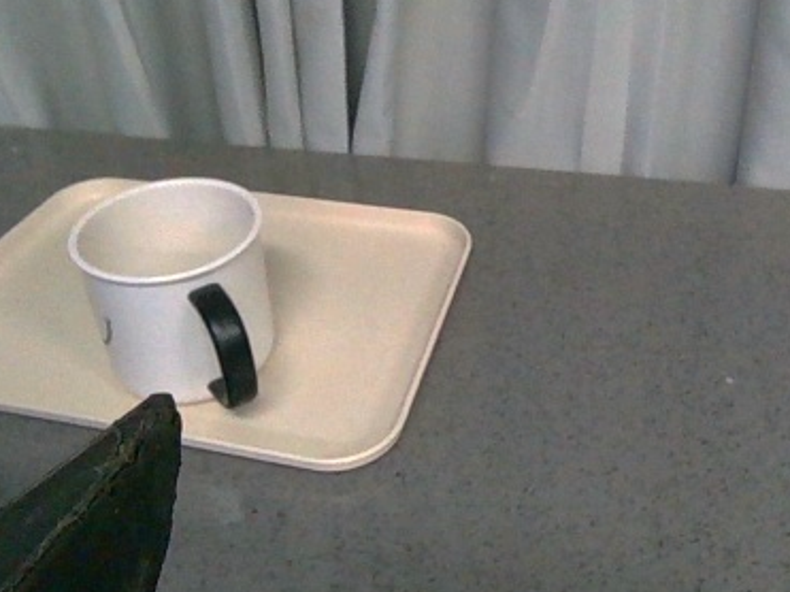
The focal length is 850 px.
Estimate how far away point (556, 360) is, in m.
0.468
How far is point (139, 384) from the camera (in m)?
0.432
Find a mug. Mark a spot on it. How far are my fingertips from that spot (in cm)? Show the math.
Where the fingertips would meet: at (529, 424), depth ≈ 10.0 cm
Mug: at (167, 254), depth ≈ 45.7 cm
Ahead = object depth - fingertip depth = 45.7 - 10.0 = 35.7 cm
Right of the fingertips ≈ -16.8 cm
Down from the fingertips ≈ -1.1 cm
Total distance = sqrt(ahead^2 + right^2 + down^2) = sqrt(35.7^2 + (-16.8)^2 + (-1.1)^2) = 39.5 cm
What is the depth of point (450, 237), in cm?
57.2
